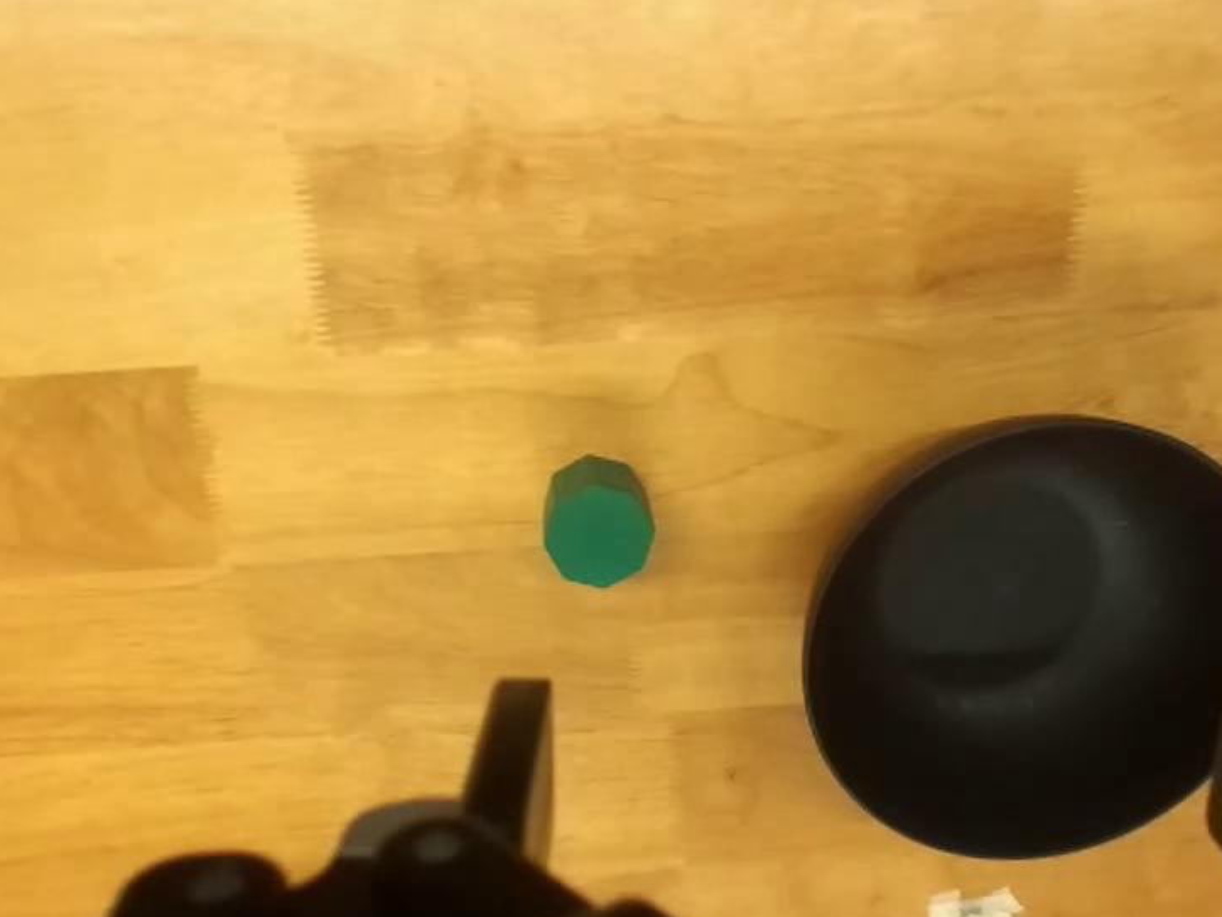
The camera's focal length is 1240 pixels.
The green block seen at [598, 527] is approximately 4 cm in width.
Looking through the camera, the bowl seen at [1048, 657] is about 50 cm away.
